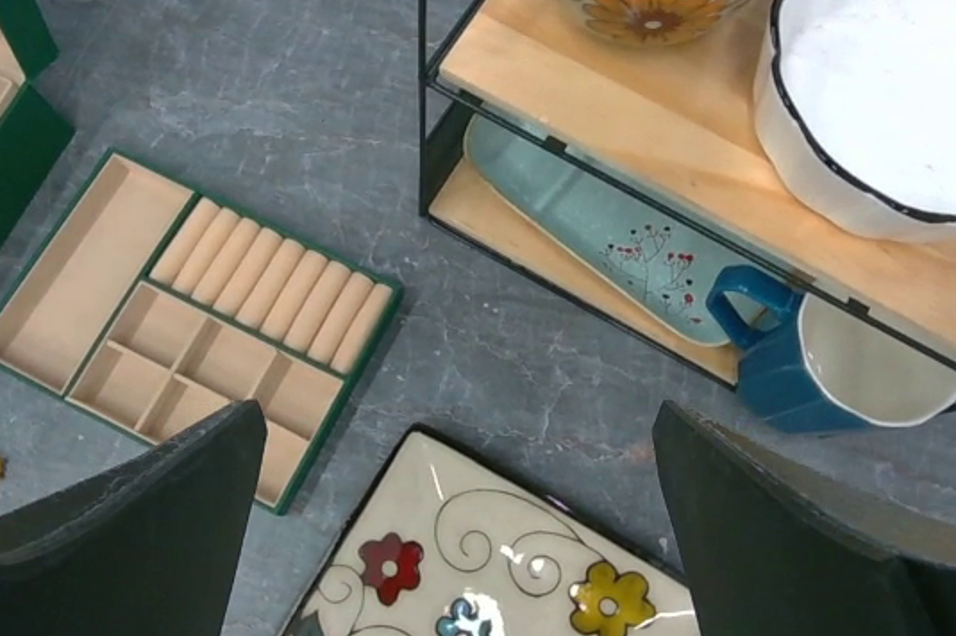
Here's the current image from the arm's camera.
If the image were rotated 180 degrees, which side would the white dish at 917,68 be on, right or left? left
For someone being photographed and looking back at this camera, is the tray at 75,258 on their right or left? right
When the tray at 75,258 is dragged toward the photo's centre, which side of it leads, right or left? right
